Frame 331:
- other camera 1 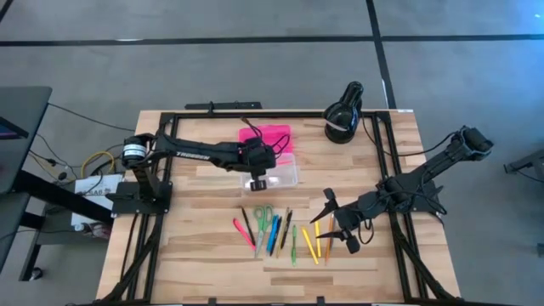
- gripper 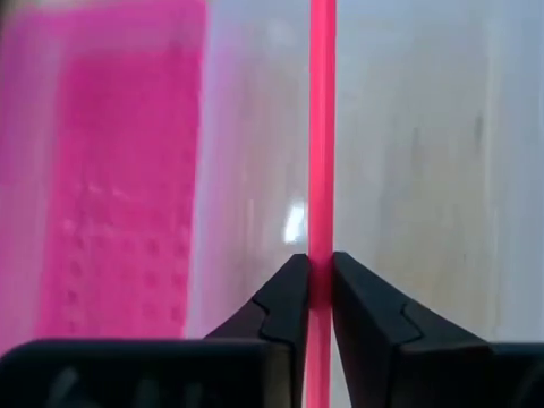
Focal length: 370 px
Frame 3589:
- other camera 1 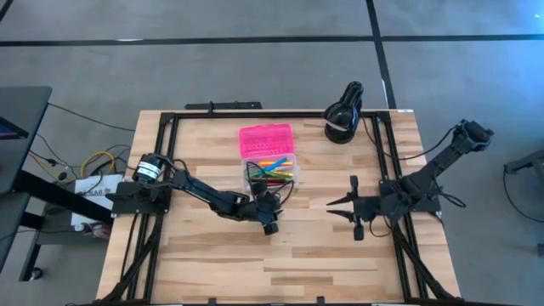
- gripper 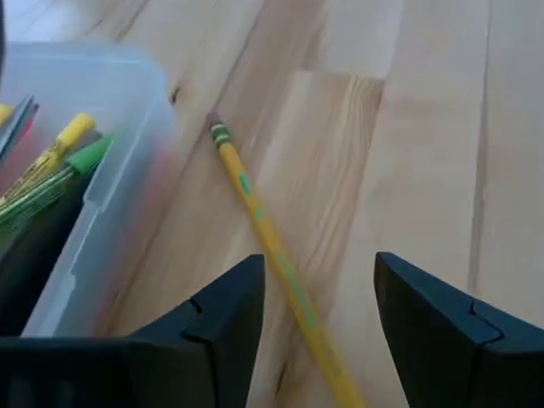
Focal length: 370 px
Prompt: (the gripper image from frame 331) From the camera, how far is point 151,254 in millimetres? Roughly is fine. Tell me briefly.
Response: 201 millimetres.

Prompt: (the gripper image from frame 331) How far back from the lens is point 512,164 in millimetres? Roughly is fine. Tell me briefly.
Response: That's 152 millimetres.

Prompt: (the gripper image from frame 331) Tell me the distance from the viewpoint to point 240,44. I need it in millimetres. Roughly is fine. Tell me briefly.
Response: Roughly 194 millimetres.

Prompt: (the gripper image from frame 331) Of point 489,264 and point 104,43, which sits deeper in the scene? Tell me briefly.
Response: Point 104,43 is the farther one.

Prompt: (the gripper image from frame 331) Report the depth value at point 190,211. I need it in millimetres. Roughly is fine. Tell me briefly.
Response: Close to 196 millimetres.

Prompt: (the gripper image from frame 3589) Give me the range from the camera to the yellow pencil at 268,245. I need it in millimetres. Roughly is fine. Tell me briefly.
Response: It's 143 millimetres away.

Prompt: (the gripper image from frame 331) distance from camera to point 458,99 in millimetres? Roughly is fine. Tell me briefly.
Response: The camera is 159 millimetres from point 458,99.

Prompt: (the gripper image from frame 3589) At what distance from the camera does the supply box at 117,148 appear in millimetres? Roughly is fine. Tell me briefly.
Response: The depth is 138 millimetres.

